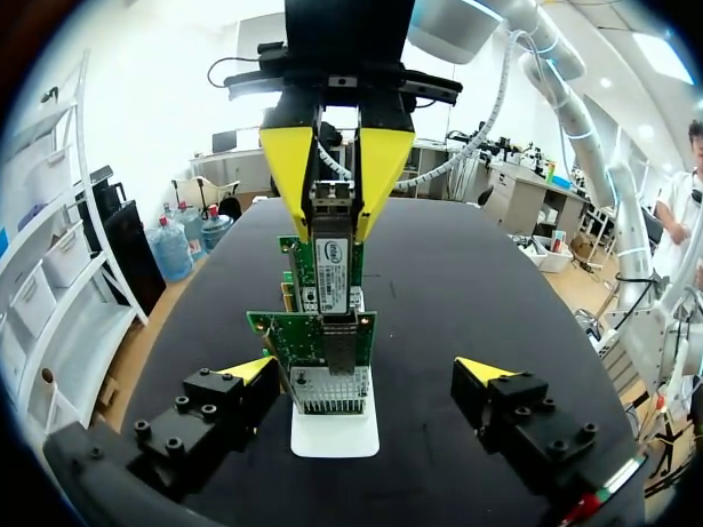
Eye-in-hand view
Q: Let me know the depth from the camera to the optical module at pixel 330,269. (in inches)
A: Approx. 3.9 in
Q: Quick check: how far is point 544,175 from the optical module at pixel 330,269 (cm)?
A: Approx. 302.1 cm
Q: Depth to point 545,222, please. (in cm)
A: Approx. 168.9 cm
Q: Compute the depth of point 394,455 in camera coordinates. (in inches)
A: Approx. 6.4 in
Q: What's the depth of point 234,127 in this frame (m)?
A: Approx. 2.518 m
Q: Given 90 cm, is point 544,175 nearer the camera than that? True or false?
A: False
